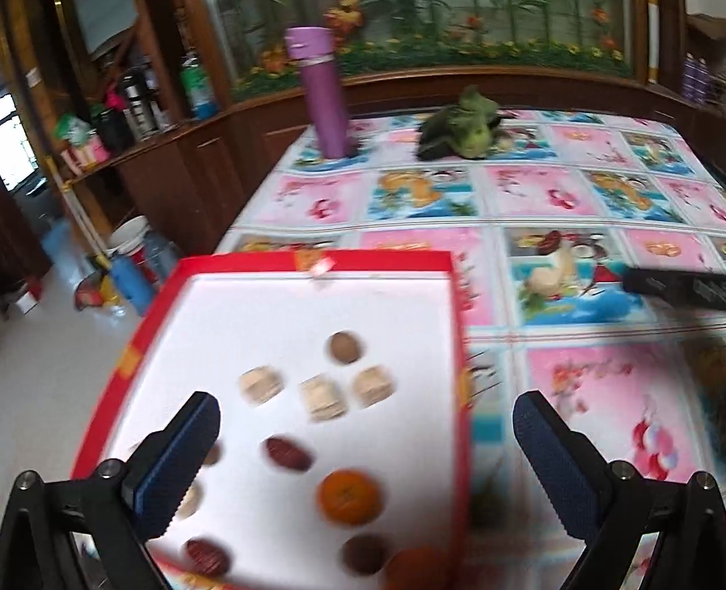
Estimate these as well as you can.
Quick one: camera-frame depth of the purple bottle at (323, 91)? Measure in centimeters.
about 43.3cm
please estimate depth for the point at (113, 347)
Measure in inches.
about 53.9in
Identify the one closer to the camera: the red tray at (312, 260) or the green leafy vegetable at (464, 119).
the red tray
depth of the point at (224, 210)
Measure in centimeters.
about 143.2cm
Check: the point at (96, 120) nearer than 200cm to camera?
yes
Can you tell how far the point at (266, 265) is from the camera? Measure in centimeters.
about 30.1cm
